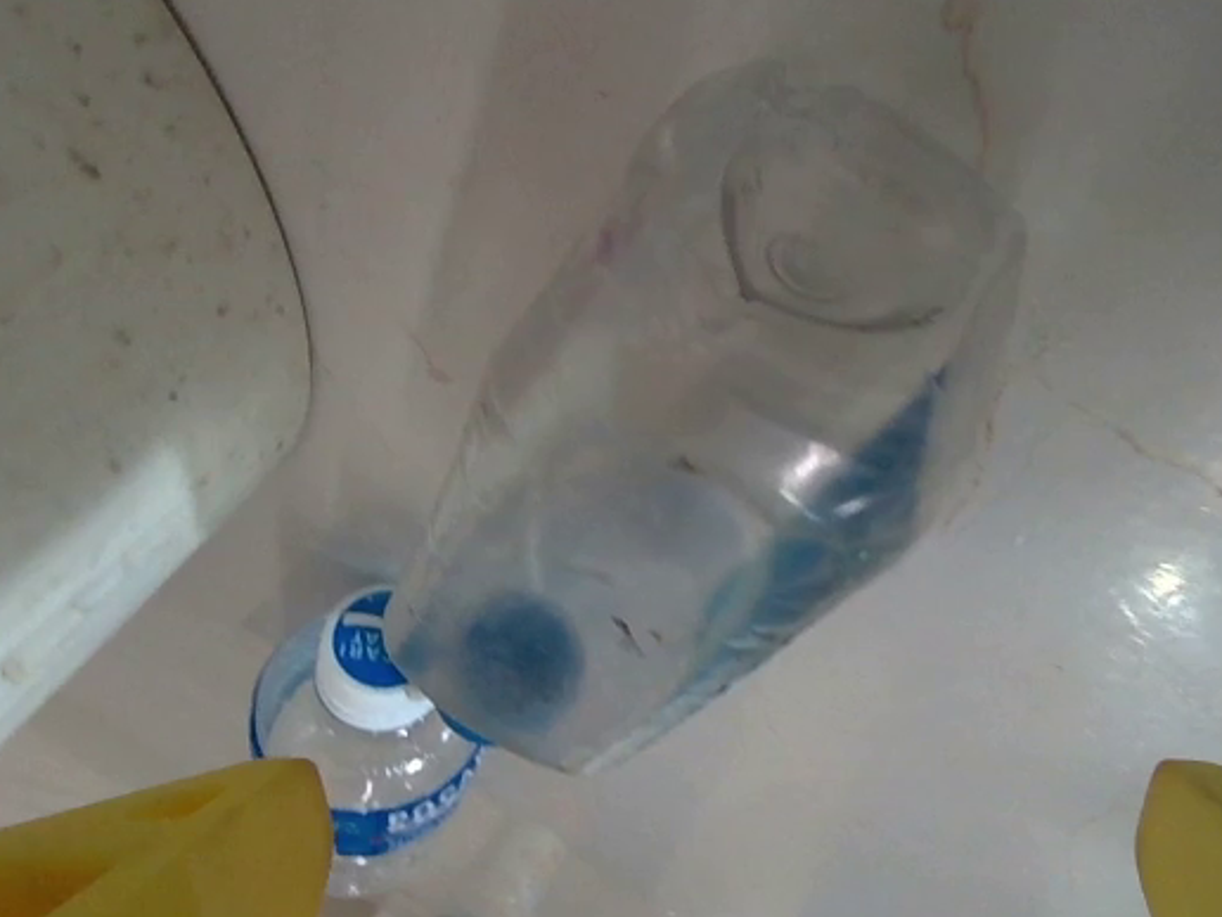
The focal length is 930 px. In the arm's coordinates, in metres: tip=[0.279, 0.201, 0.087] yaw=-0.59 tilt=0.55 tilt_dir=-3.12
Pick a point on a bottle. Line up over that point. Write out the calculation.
Bottle: pixel (730, 415)
Going straight down, the gripper lands at: (951, 399)
Gap right in the picture ≈ -0.015 m
Gap up in the picture ≈ 0.025 m
Picture right, in the arm's axes = (cos(yaw), sin(yaw)) = (cos(-0.59), sin(-0.59)) = (0.831, -0.556)
Picture up, in the arm's axes = (-sin(yaw), cos(yaw)) = (0.556, 0.831)
Move = gap right × picture right + gap up × picture up = -0.015 × (0.831, -0.556) + 0.025 × (0.556, 0.831) = (0.001, 0.029) m
New position = tip + move = (0.279, 0.201) + (0.001, 0.029) = (0.280, 0.230) m
Length of the move = √(0.001² + 0.029²) = 0.029 m
Lined up before moving (within 0.02 m)? 0.029 ≥ 0.02, so no
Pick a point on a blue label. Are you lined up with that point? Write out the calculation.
Blue label: pixel (361, 832)
Going straight down, the gripper lands at: (951, 399)
Gap right in the picture ≈ -0.117 m
Gap up in the picture ≈ -0.147 m
Picture right, in the arm's axes = (cos(yaw), sin(yaw)) = (cos(-0.59), sin(-0.59)) = (0.831, -0.556)
Picture up, in the arm's axes = (-sin(yaw), cos(yaw)) = (0.556, 0.831)
Move = gap right × picture right + gap up × picture up = -0.117 × (0.831, -0.556) + (-0.147) × (0.556, 0.831) = (-0.179, -0.057) m
New position = tip + move = (0.279, 0.201) + (-0.179, -0.057) = (0.100, 0.144) m
Length of the move = √((-0.179)² + (-0.057)²) = 0.188 m
Lined up (within 0.02 m)? 0.188 ≥ 0.02, so no
